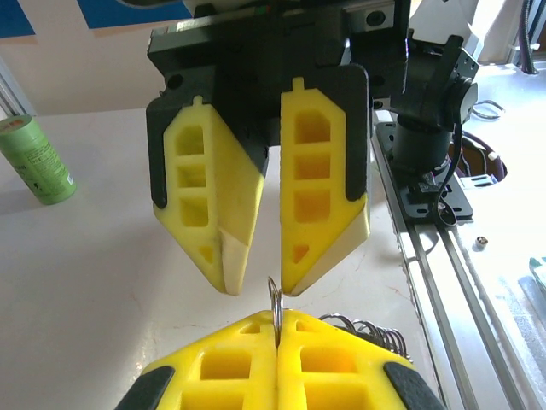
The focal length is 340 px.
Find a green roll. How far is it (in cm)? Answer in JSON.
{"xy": [36, 157], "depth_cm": 40.2}
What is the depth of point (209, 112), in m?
0.111
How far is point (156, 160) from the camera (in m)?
0.116
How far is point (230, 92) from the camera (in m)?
0.128
